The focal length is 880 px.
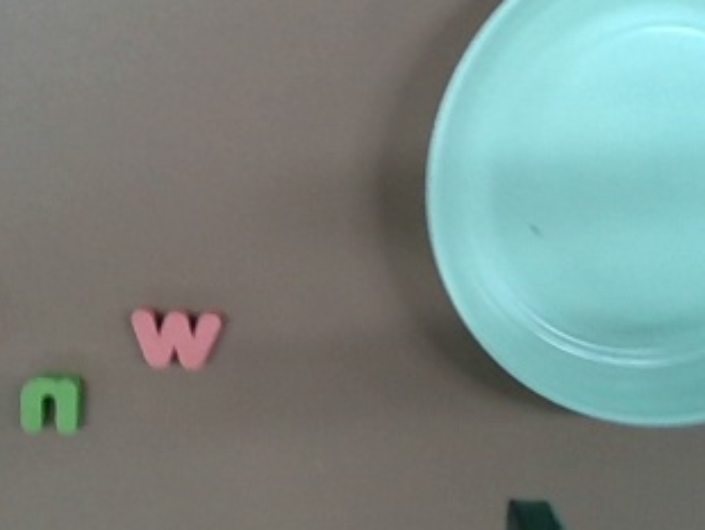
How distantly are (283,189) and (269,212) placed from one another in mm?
11

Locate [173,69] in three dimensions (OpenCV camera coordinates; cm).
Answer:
(-7.1, -7.7, 34.0)

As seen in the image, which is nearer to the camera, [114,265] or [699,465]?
[114,265]

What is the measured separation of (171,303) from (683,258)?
0.214m

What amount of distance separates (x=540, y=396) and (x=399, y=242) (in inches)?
3.69

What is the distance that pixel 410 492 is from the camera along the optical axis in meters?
0.396

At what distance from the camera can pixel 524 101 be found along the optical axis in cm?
34.8

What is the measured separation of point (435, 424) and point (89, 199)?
0.175 metres

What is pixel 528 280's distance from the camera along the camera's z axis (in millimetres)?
368

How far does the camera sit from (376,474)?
1.289ft

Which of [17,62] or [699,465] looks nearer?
[17,62]

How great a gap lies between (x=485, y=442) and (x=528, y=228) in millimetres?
98

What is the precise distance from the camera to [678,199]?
36.6 centimetres

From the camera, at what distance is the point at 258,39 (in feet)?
1.115

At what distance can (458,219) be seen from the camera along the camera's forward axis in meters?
0.348

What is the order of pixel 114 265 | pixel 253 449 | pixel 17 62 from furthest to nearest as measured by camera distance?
pixel 253 449
pixel 114 265
pixel 17 62

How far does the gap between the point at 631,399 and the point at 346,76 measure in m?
0.177

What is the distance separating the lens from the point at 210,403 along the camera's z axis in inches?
14.90

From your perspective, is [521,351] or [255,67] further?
[521,351]

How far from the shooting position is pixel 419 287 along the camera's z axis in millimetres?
372

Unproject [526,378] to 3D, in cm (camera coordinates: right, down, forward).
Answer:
(6.9, 4.5, 35.8)

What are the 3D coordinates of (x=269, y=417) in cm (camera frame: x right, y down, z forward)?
(-3.6, 6.5, 38.2)

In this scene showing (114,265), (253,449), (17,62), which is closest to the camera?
(17,62)
